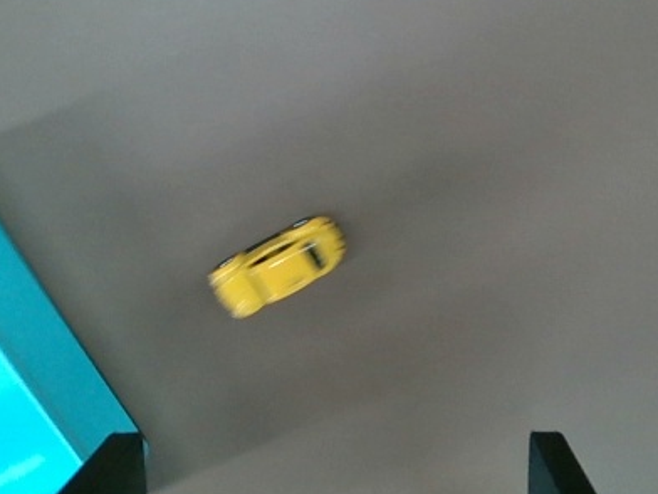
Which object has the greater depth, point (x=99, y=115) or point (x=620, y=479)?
point (x=620, y=479)
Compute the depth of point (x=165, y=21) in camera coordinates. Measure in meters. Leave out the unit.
0.477
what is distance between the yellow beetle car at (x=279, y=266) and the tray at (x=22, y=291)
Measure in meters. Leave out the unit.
0.198
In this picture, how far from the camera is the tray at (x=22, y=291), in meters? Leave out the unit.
0.519
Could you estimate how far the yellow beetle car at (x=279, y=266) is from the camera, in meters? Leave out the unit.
0.506
